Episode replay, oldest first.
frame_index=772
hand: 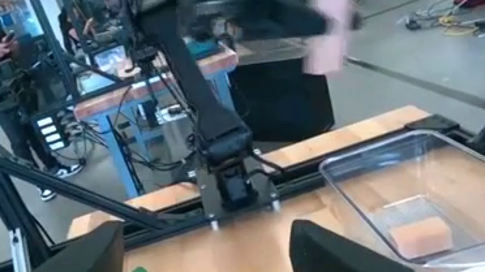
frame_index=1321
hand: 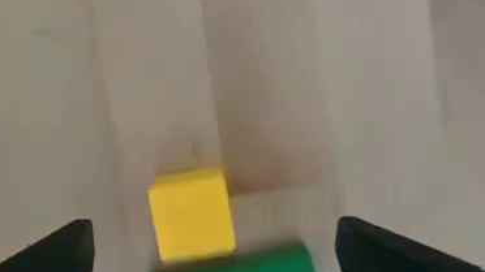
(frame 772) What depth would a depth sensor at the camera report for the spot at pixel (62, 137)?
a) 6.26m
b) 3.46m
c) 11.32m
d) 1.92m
d
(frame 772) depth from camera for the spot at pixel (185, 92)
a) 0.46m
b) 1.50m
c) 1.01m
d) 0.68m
d
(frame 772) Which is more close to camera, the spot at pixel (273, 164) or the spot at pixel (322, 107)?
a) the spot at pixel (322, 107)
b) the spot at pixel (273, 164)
b
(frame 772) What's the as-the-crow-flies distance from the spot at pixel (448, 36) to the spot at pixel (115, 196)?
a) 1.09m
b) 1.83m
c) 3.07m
c
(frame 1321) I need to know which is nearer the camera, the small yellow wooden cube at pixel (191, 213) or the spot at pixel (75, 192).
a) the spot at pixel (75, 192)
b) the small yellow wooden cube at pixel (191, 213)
b
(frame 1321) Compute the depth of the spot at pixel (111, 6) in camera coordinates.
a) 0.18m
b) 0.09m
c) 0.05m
a
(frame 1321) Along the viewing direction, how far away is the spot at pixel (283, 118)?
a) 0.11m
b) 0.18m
b
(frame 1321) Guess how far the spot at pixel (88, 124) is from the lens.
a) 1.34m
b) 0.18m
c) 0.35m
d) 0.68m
b
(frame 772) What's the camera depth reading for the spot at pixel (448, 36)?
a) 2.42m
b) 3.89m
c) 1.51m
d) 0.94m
b
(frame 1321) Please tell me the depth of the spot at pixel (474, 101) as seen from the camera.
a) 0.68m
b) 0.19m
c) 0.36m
b
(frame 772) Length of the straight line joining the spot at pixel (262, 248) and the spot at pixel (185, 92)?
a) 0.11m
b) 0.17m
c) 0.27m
c
